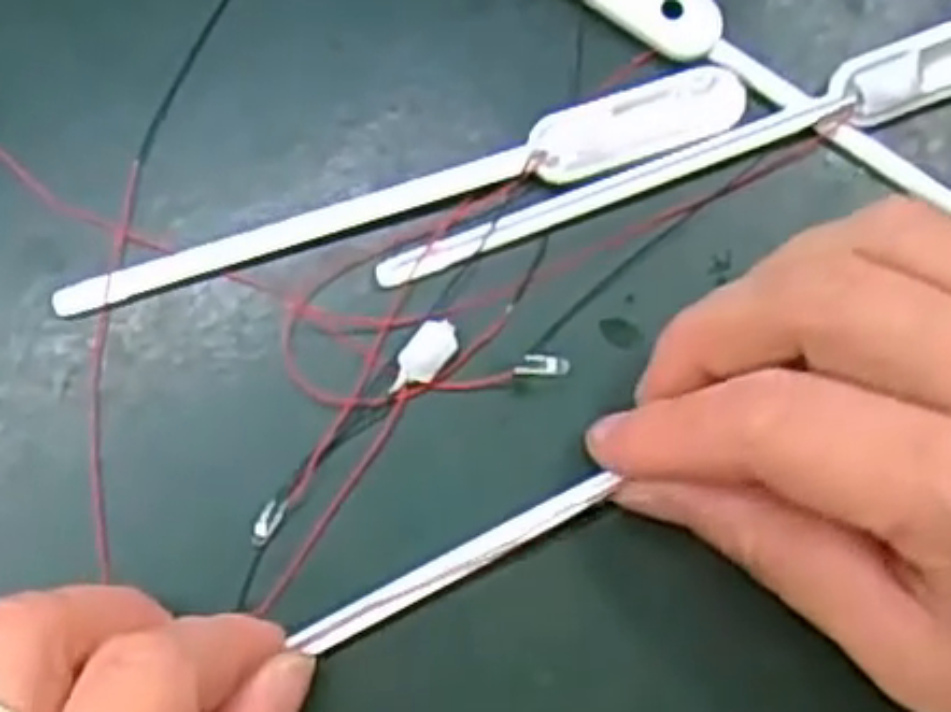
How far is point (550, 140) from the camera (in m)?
0.28
